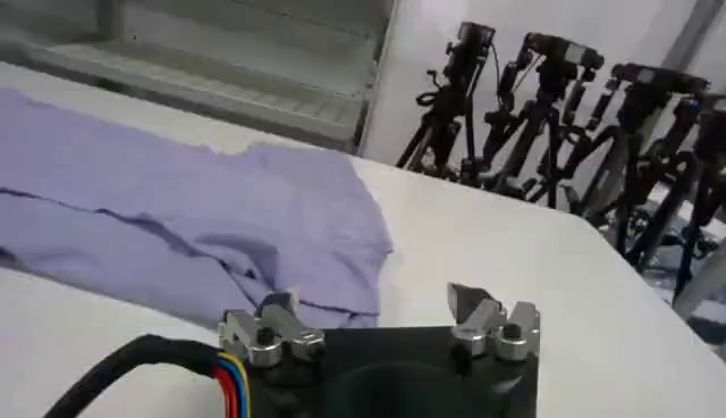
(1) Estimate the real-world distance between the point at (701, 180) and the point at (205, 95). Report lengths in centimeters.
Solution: It's about 147.5 cm.
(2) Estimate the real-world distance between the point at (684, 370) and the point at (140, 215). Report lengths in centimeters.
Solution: It's about 53.5 cm.
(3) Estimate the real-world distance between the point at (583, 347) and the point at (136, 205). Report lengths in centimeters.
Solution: It's about 45.0 cm.
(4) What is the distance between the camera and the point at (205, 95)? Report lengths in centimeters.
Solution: 101.9 cm.
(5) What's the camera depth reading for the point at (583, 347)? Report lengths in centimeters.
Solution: The camera is 34.6 cm from the point at (583, 347).
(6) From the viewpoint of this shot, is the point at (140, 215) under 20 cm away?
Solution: no
